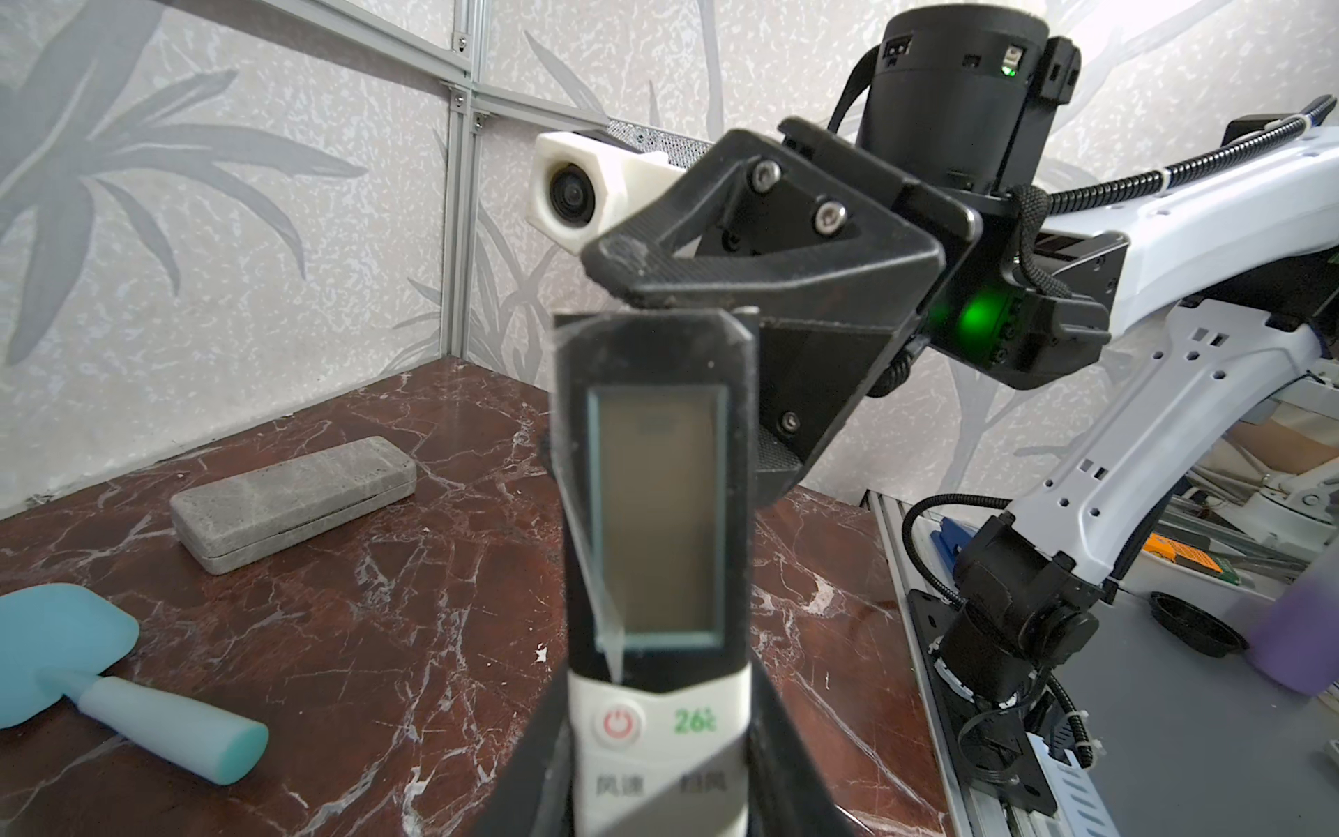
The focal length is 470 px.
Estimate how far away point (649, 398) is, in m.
0.064
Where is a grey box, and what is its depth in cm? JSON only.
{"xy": [239, 518], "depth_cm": 35.1}
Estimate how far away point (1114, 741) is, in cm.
41.6
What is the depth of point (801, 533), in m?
0.583
